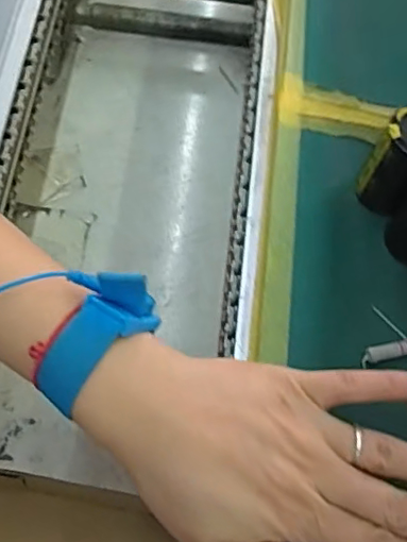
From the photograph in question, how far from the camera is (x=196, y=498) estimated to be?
23.4 cm

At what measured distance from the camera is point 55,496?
362 millimetres

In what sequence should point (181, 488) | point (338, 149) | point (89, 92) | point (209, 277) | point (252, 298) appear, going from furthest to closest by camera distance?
1. point (89, 92)
2. point (209, 277)
3. point (338, 149)
4. point (252, 298)
5. point (181, 488)

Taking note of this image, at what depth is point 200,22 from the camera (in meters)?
0.514

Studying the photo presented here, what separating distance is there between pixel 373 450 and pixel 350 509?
0.027 metres

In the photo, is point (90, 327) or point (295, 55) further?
point (295, 55)

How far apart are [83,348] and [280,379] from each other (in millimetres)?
89

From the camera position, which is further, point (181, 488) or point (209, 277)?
point (209, 277)

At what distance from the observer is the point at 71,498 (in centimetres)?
35.9

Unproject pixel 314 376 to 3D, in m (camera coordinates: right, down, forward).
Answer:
(0.049, 0.048, 0.271)

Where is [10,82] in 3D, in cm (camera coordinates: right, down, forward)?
(-11.8, -11.3, 37.7)

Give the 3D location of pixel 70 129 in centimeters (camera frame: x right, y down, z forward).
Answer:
(-10.9, -11.3, 50.4)

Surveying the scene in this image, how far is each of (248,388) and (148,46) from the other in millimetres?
393

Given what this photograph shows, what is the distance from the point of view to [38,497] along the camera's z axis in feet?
1.202

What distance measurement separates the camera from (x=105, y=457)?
0.383 metres

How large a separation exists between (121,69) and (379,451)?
1.331ft

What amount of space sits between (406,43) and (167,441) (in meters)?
0.352

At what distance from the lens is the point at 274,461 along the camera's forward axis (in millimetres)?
244

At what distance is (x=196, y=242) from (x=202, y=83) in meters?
0.159

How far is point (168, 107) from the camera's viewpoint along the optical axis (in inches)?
20.54

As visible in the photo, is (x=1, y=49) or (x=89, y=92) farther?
(x=89, y=92)

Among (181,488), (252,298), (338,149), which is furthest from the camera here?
(338,149)

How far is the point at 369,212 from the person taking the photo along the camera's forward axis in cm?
35.3
